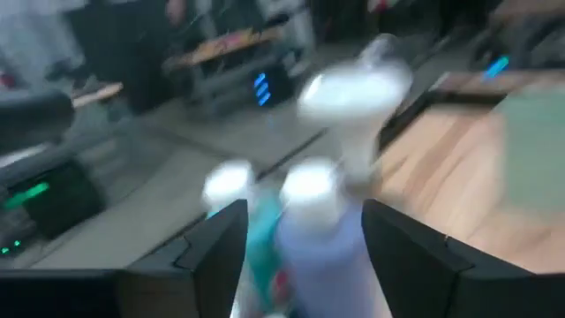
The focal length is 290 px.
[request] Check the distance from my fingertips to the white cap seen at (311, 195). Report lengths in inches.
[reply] 0.8
